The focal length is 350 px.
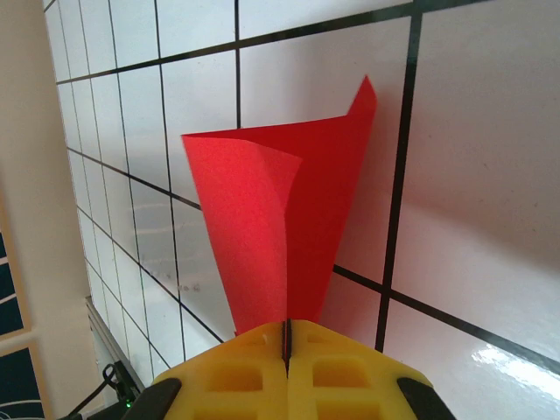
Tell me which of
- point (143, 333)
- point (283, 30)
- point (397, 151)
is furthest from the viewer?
point (143, 333)

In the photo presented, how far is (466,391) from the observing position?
0.119m

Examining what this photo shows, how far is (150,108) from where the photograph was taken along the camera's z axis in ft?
0.915

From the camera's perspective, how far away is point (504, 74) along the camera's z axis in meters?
0.093

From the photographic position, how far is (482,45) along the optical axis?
0.096 m

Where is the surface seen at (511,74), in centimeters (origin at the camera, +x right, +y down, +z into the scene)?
(6.3, -3.7, 9.2)

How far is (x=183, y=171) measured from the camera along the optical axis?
0.834 ft

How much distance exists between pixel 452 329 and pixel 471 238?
0.111ft

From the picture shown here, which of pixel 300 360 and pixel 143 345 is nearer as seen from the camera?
pixel 300 360

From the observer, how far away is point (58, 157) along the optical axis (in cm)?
60.8

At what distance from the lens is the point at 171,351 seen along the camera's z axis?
35.6 cm

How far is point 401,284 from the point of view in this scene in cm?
13.1

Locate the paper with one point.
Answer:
(289,210)

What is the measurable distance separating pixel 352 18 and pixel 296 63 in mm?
32

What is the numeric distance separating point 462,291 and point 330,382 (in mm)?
65

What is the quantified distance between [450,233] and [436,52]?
0.187ft

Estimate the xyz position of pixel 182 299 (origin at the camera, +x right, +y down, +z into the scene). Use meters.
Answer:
(-0.086, 0.076, 0.304)

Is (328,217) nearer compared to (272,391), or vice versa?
(272,391)
